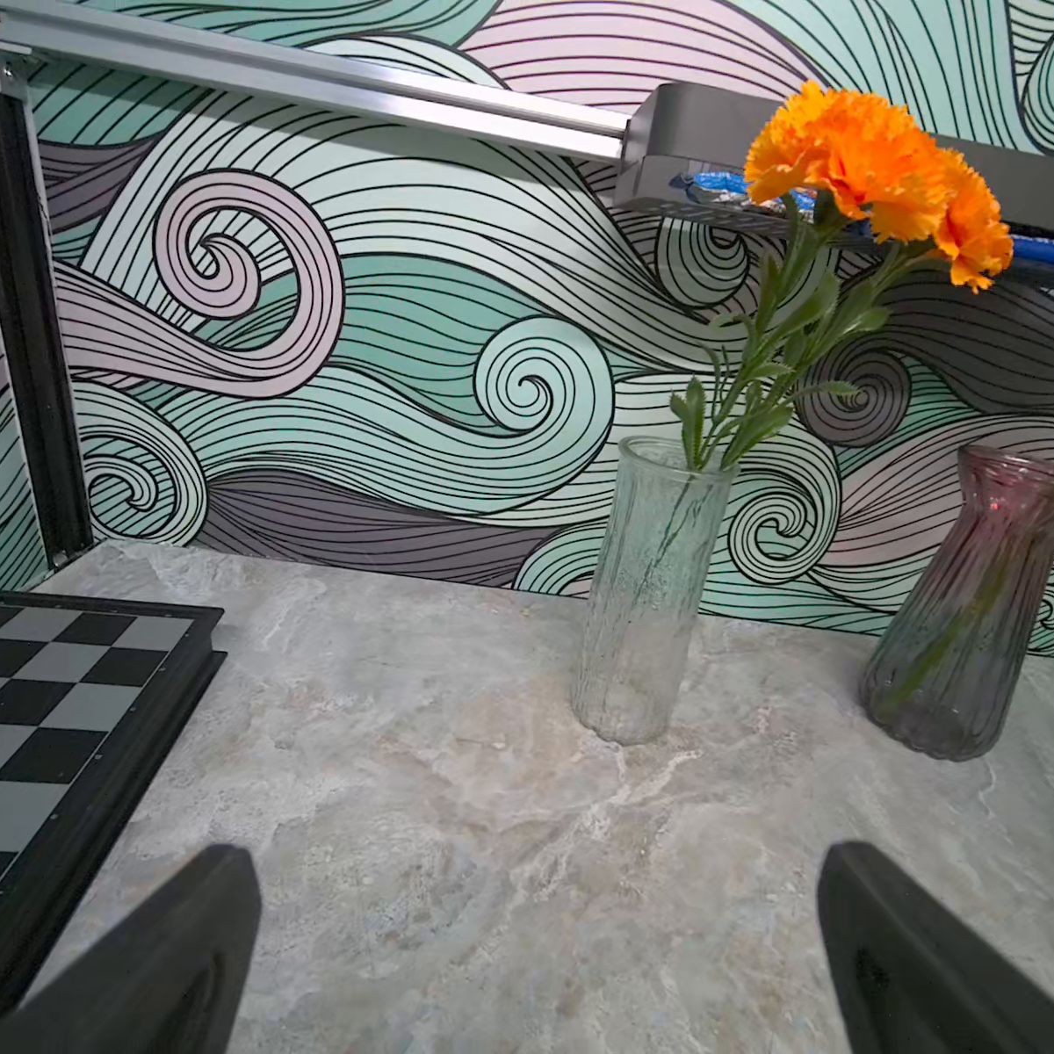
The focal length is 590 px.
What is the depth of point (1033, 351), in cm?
56.9
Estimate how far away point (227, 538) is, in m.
0.618
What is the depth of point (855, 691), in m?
0.535
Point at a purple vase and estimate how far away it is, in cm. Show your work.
Position in the image: (942, 671)
Endpoints: (920, 751), (1045, 461)
Size in pixels = sqrt((1045 - 920)^2 + (751 - 461)^2) = 316 px
Physical size ≈ 22.3 cm
Depth = focal length * physical size / size in pixels = 590 * 22.3 / 316 = 41.6 cm
